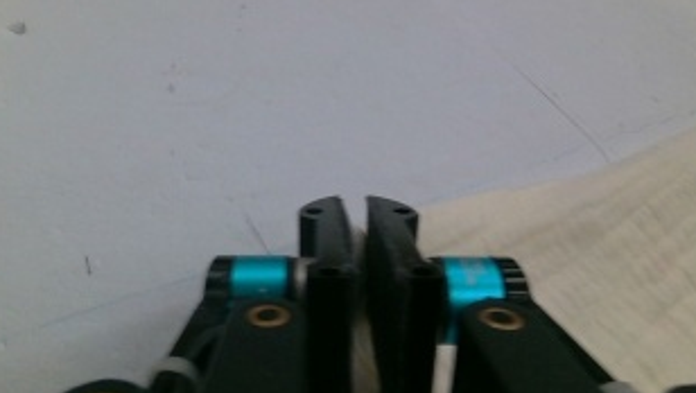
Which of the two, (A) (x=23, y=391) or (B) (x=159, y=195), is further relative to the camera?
(B) (x=159, y=195)

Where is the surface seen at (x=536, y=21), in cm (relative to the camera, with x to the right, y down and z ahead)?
(9.7, -9.0, 26.7)

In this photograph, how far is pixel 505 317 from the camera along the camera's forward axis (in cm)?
7.3

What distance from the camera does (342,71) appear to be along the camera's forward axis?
19.6 centimetres

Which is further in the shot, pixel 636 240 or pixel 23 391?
pixel 636 240

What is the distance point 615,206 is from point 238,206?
5.31 inches

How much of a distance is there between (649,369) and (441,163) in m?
0.086

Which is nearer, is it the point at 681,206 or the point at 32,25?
the point at 32,25

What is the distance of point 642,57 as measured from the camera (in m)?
0.269

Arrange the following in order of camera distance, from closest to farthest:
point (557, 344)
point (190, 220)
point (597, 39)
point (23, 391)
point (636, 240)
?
point (557, 344)
point (23, 391)
point (190, 220)
point (636, 240)
point (597, 39)

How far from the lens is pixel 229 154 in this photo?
0.500 feet

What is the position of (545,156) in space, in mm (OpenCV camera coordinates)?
(74, -15, 193)

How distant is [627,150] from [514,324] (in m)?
0.168

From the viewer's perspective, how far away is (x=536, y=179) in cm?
18.2

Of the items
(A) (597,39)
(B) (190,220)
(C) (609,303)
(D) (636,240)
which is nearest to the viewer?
(B) (190,220)

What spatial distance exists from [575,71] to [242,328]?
0.227 metres

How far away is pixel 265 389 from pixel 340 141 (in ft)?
0.401

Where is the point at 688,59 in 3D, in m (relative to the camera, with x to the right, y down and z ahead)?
(0.181, -0.073, 0.281)

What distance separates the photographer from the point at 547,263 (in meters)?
0.158

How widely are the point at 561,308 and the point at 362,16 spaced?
150 mm

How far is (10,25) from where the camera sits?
0.165m

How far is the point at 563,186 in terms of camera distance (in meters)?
0.184

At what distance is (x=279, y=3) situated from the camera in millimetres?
217
